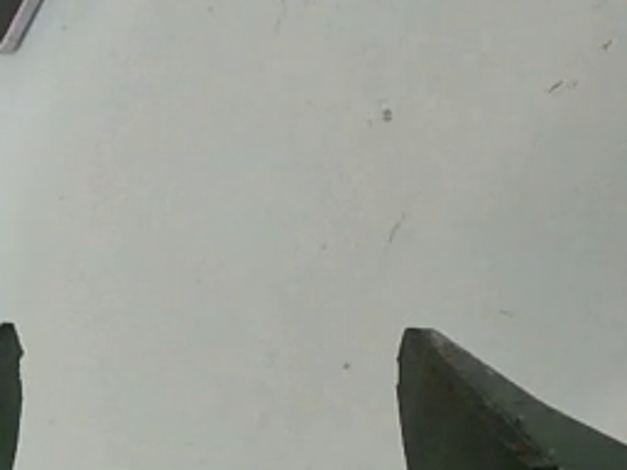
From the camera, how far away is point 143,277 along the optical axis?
38.0cm

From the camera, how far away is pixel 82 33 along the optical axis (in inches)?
17.06

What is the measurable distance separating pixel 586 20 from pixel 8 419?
0.18m

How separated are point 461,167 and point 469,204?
0.01 meters

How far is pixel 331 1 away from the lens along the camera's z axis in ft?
1.05

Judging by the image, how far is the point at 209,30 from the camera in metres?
0.37

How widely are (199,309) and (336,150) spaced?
84 mm

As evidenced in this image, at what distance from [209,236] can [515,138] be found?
13.0cm

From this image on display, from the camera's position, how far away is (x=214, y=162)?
355 mm

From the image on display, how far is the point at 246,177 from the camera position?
34.2 centimetres

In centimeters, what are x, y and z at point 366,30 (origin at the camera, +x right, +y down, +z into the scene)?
(1.6, -6.5, 30.9)

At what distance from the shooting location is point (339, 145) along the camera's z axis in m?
0.31

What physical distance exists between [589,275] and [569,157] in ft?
0.10

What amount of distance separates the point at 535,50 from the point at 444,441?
169 millimetres

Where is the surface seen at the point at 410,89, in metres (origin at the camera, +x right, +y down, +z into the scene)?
(0.028, -0.044, 0.294)

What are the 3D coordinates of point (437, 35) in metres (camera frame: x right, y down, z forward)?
(0.036, -0.059, 0.290)

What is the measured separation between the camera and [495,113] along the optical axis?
0.891 feet

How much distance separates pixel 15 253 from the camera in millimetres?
456
